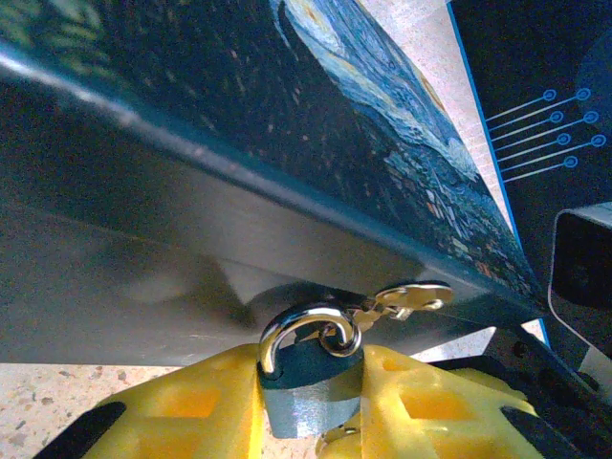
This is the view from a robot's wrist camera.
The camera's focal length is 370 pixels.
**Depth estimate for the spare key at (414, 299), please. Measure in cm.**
Estimated at 8.3 centimeters.

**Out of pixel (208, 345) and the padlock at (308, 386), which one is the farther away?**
Pixel (208, 345), I'd say.

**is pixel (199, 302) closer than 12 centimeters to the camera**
Yes.

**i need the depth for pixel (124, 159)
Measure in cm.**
4.0 centimeters from the camera.

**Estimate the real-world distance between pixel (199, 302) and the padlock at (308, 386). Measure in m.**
Approximately 0.030 meters.

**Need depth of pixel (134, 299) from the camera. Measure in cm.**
Close to 7.7 centimeters.

